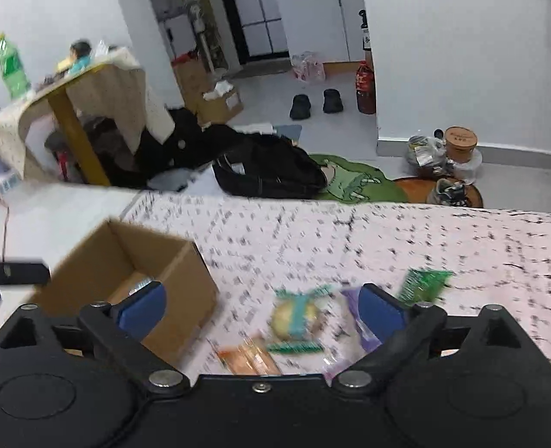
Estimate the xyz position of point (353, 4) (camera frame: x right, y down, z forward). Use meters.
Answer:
(0.577, -1.553, 1.870)

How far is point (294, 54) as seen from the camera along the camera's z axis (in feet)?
7.575

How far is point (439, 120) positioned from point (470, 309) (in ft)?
3.644

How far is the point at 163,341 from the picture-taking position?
0.278m

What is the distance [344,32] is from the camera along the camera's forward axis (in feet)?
6.726

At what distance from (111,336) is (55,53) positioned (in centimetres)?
179.5

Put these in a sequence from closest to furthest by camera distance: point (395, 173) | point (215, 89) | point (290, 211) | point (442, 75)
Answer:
point (290, 211), point (442, 75), point (395, 173), point (215, 89)

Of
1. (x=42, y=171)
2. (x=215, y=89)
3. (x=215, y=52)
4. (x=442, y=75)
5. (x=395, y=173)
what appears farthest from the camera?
(x=215, y=52)

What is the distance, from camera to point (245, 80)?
102.95 inches

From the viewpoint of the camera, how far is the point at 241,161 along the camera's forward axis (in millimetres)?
1081

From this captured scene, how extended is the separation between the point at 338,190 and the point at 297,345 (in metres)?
0.975

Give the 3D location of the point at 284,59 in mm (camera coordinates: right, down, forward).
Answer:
(99, -1571, 2811)

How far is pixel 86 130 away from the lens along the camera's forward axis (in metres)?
1.206

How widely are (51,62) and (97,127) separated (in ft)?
1.711

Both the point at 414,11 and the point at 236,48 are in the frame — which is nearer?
the point at 414,11

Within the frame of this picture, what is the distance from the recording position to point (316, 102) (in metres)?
1.885

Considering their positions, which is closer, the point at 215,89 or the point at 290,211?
the point at 290,211

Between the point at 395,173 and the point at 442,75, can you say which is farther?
the point at 395,173

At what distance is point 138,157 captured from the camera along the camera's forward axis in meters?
1.361

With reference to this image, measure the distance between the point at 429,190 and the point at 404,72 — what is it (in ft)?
1.509

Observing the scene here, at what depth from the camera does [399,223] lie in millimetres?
384

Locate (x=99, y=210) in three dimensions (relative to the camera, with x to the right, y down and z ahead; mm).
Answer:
(-353, -23, 580)

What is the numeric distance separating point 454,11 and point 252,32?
2.421m
